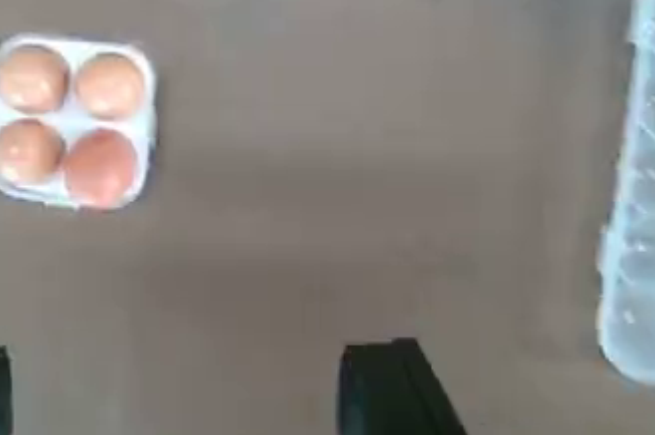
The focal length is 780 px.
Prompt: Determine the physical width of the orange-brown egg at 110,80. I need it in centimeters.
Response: 4.1 centimetres

